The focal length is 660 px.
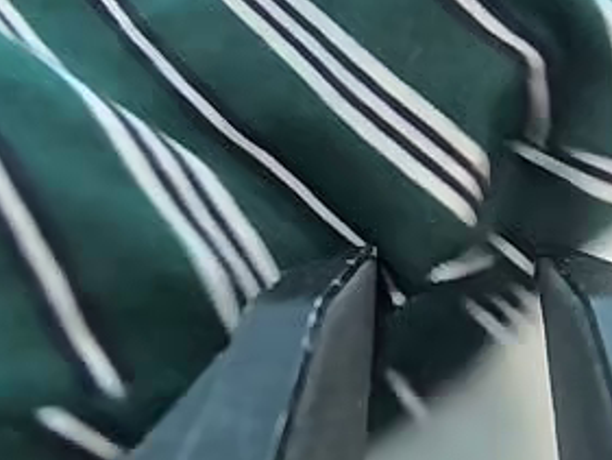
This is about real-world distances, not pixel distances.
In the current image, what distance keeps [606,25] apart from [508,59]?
0.014m

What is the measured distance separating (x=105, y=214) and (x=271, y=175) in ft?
0.072

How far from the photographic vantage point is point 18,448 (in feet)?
0.268

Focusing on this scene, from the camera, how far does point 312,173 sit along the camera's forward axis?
3.75 inches

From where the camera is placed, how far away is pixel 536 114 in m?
0.091

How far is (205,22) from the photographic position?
4.46 inches

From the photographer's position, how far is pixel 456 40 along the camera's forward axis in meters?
0.093

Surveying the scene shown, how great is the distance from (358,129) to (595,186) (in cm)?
3.5

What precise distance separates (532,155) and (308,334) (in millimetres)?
45

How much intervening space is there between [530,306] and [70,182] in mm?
63

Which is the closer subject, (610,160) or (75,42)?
(610,160)

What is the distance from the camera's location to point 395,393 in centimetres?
9.0

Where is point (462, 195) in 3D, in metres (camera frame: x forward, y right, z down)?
(0.087, 0.021, -0.005)

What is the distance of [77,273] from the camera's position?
8.7cm

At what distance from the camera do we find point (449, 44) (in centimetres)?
9.3

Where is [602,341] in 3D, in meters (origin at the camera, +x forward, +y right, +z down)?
(0.062, 0.029, 0.011)

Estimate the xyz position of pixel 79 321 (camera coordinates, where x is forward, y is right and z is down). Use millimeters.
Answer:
(85, -26, 11)

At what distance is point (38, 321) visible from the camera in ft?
0.277

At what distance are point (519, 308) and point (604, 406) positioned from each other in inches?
1.37
